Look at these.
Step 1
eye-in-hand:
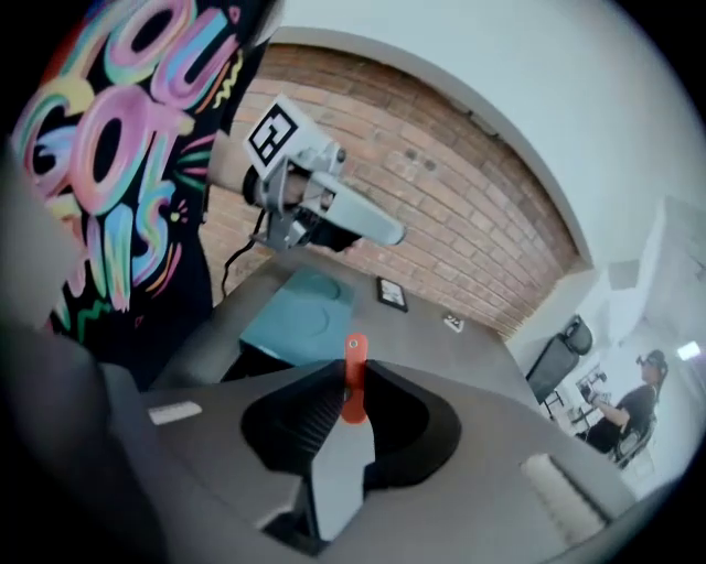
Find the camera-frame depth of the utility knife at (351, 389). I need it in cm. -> 10.1 cm
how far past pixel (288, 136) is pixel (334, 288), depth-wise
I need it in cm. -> 27.0 cm
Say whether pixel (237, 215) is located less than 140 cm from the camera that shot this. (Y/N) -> Y
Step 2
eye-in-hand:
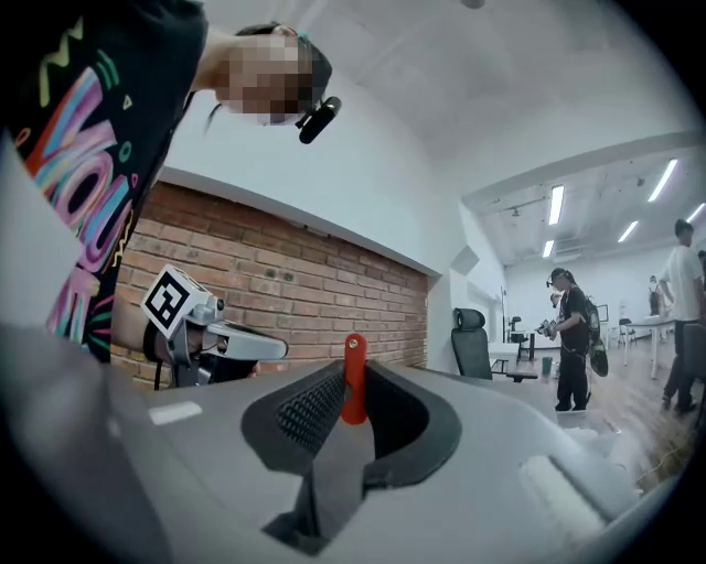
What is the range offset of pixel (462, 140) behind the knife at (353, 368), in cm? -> 110.7 cm
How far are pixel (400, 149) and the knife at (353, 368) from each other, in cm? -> 158.8 cm
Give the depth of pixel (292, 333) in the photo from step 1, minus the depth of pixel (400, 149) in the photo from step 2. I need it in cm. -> -90.6 cm
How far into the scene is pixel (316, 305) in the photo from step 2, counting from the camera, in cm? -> 68.6 cm
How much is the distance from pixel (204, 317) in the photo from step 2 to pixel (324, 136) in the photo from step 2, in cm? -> 92.8 cm
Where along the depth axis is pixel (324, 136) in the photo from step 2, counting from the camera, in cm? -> 68.0 cm
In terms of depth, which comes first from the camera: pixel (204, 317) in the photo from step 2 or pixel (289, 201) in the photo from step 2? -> pixel (204, 317) in the photo from step 2
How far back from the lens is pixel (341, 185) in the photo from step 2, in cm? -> 69.2 cm
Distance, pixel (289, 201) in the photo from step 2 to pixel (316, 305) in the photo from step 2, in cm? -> 42.2 cm
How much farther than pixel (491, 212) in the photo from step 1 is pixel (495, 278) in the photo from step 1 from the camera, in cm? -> 13.2 cm
